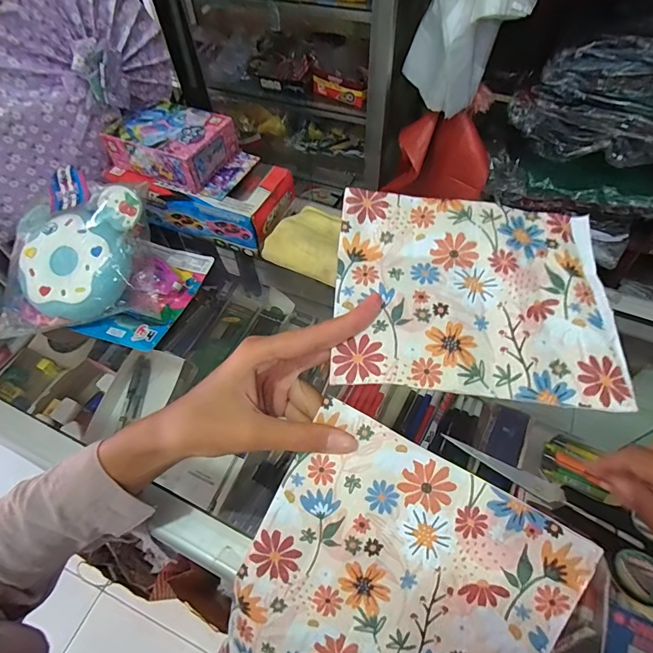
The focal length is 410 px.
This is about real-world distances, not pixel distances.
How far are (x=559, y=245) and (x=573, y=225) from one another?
28 millimetres

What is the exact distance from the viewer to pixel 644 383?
0.514 m

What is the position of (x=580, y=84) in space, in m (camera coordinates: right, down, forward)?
(0.510, -0.485, 0.823)

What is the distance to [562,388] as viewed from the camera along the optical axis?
0.718ft

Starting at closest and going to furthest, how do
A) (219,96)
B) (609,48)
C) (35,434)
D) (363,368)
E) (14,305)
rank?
(363,368)
(14,305)
(35,434)
(609,48)
(219,96)

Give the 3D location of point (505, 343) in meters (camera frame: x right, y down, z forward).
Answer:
(0.099, 0.009, 0.228)

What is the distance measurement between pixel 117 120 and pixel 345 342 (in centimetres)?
39.8

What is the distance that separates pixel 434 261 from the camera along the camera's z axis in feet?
0.845

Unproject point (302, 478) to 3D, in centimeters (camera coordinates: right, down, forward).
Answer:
(-1.4, 8.7, 23.4)

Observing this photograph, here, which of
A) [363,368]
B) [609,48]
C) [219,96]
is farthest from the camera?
[219,96]

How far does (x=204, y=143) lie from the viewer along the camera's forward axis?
0.421 m

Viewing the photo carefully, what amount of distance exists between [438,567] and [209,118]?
46.3 cm

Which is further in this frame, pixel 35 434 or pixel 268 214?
pixel 35 434

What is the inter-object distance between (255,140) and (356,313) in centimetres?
135.1

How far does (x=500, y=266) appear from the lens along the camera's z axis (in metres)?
0.250

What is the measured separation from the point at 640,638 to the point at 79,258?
0.659 meters

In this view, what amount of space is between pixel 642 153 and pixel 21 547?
1.160 meters

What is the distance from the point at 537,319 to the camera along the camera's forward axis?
0.237 meters

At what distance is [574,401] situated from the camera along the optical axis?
215mm

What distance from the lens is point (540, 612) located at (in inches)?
8.21

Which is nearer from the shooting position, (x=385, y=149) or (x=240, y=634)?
(x=240, y=634)

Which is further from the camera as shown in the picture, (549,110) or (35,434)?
(549,110)

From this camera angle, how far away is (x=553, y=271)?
253 mm
